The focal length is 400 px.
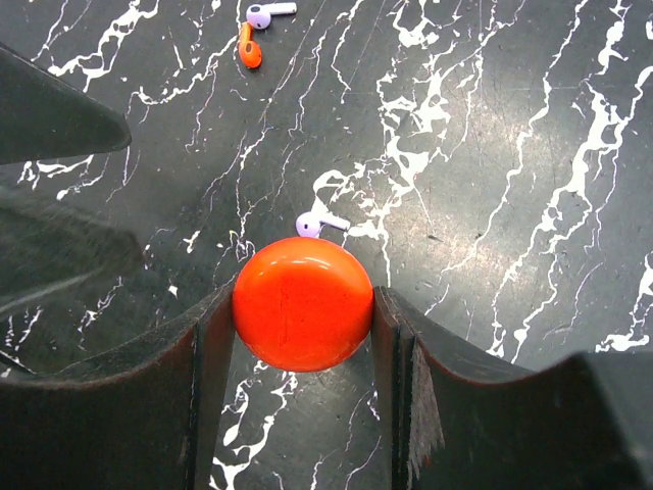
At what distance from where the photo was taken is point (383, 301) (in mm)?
128

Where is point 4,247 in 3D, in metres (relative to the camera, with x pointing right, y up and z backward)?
(-0.072, 0.000, -0.089)

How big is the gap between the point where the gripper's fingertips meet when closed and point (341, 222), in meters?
0.108

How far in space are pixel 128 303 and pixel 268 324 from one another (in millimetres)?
176

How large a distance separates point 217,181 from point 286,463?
185 millimetres

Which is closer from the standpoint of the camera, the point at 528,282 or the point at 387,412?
the point at 387,412

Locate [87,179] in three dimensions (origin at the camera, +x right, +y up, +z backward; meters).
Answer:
(-0.166, 0.048, -0.275)

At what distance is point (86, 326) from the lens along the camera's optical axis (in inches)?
10.58

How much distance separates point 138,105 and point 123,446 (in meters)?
0.267

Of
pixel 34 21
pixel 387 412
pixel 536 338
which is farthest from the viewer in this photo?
pixel 34 21

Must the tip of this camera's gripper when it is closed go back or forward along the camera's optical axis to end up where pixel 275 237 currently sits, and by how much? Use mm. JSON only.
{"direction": "forward", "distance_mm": 108}

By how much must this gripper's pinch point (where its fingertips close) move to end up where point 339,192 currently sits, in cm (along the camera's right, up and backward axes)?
(1.6, 5.2, -10.6)

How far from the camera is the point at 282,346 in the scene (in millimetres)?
135

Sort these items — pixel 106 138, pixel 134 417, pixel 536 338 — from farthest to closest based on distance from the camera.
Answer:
1. pixel 536 338
2. pixel 106 138
3. pixel 134 417

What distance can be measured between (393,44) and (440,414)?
247 mm

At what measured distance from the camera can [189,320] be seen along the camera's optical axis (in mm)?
105

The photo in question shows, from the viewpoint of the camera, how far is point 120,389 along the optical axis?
60mm

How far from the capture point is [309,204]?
0.842 ft

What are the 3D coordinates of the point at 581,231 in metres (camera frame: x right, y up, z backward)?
(0.152, 0.011, -0.238)

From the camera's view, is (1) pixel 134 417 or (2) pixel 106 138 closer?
(1) pixel 134 417

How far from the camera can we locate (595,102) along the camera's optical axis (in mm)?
241

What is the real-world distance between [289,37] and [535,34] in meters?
0.156

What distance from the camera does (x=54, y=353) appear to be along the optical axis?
0.886 feet

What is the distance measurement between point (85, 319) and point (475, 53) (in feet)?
1.015

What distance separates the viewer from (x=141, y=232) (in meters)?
0.268

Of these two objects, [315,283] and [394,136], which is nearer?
[315,283]

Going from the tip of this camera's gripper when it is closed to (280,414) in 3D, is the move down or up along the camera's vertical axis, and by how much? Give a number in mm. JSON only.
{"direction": "down", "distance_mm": 87}
